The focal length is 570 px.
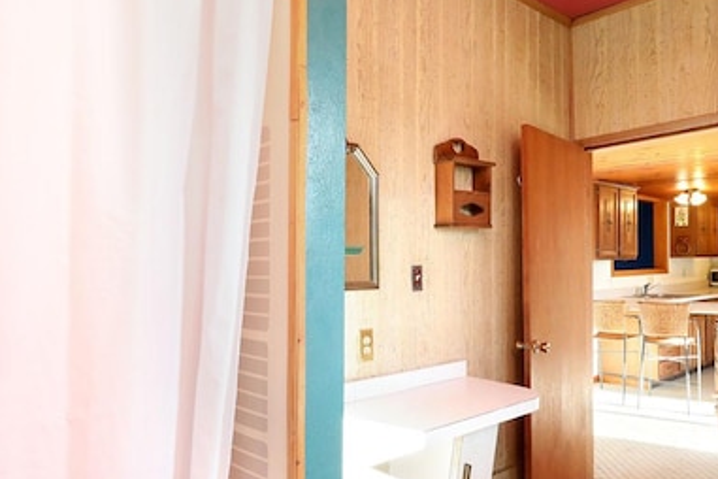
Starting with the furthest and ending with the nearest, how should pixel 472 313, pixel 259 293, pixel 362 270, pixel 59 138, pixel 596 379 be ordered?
1. pixel 596 379
2. pixel 472 313
3. pixel 362 270
4. pixel 259 293
5. pixel 59 138

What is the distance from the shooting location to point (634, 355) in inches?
211

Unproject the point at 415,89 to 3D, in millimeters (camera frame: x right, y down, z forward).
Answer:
(236, -607, 2354)

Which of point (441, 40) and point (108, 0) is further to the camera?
point (441, 40)

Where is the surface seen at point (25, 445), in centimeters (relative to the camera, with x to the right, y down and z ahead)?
(-54, 34, 95)

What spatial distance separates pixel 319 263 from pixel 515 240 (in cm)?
183

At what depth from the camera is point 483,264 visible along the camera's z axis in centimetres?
261

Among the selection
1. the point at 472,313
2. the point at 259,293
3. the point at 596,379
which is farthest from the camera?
the point at 596,379

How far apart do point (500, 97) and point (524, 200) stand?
52cm

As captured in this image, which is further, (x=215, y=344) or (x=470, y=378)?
(x=470, y=378)

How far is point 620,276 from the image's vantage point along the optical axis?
20.4 feet

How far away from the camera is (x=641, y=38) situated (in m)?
2.85

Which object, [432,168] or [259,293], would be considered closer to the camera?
[259,293]

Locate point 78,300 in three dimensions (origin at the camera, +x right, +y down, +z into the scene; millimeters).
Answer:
(-477, 106, 1001)

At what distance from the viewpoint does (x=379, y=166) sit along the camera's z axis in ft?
7.28

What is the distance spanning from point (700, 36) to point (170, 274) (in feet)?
8.83

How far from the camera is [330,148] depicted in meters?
1.19

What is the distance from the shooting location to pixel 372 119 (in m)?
2.20

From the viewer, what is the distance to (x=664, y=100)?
9.05ft

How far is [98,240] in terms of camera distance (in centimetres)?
101

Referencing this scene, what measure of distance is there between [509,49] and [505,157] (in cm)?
52

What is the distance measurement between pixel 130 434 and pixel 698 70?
281cm

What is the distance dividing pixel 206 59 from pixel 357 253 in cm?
107
